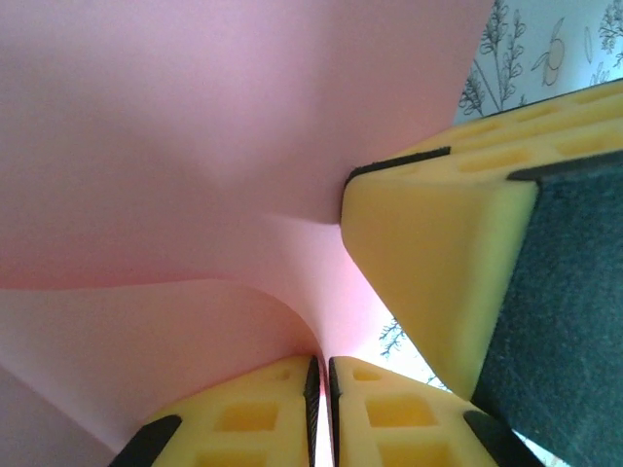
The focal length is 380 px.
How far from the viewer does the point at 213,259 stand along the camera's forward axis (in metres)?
0.070

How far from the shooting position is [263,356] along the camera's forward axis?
0.082m

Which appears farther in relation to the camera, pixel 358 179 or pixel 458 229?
pixel 358 179

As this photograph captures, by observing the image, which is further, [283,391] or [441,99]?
[441,99]

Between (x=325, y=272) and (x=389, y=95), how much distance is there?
42 mm

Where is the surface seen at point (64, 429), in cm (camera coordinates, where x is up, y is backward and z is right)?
(-3.2, -6.2, -4.2)

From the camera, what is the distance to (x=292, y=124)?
0.235 feet

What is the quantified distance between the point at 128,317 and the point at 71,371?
0.011 meters

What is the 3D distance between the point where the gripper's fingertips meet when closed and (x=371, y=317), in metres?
0.020

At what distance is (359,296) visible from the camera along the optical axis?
0.097m

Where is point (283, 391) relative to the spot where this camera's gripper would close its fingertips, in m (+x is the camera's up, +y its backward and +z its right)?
(0.005, 0.023, -0.008)

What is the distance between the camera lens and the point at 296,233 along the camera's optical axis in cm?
7.9

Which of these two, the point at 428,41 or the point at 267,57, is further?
the point at 428,41

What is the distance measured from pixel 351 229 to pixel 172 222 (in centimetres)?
3.5

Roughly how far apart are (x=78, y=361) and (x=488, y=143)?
0.080 m

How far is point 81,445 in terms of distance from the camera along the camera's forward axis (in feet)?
0.212

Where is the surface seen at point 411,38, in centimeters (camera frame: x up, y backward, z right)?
(4.3, -8.3, 2.1)

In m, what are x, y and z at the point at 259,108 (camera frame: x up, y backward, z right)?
(0.022, -0.067, -0.010)

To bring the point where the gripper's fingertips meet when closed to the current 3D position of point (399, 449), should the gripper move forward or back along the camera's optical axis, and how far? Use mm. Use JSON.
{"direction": "back", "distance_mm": 37}

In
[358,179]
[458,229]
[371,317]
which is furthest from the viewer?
[371,317]

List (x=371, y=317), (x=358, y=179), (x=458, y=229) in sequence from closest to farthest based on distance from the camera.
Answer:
(x=458, y=229), (x=358, y=179), (x=371, y=317)

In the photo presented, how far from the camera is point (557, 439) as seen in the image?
5.5 cm

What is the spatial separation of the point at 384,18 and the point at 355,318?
0.069m

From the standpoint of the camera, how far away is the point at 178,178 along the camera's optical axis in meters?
0.063

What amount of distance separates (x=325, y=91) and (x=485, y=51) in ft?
0.174

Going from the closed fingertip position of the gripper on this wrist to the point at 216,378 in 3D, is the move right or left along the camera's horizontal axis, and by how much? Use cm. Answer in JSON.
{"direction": "left", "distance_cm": 2.2}

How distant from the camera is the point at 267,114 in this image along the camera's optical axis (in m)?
0.068
